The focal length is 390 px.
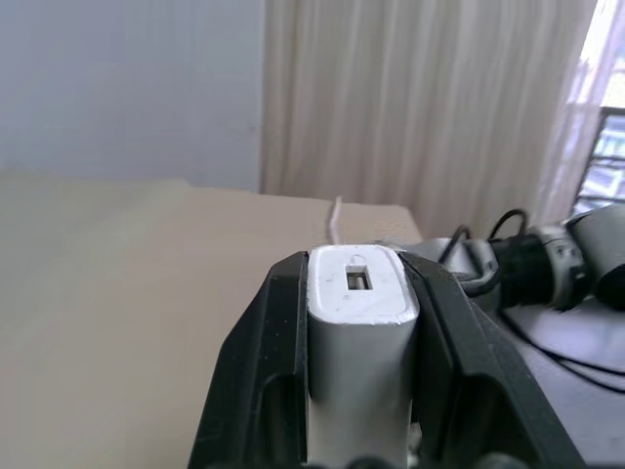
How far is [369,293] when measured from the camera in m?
0.078

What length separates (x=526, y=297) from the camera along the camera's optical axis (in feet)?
0.928

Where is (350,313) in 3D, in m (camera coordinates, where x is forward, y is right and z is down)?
(0.072, 0.007, 0.014)

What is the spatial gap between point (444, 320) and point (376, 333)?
12mm

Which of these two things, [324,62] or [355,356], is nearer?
[355,356]

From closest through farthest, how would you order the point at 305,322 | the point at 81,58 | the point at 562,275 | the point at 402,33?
the point at 305,322, the point at 562,275, the point at 81,58, the point at 402,33

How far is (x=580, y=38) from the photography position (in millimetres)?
1289

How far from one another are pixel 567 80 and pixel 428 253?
1.438 m

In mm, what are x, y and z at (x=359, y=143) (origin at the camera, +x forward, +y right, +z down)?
(1536, 188, -374)

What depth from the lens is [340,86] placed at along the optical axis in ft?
4.766

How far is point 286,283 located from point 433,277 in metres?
0.030

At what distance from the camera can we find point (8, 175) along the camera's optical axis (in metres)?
0.820

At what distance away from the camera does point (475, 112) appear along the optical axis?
1.451m

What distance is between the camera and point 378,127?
1.497 meters

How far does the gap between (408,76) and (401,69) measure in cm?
3.5

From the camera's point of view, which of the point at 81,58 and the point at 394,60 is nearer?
the point at 81,58

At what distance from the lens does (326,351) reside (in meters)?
0.072

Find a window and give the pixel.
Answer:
(605, 107)
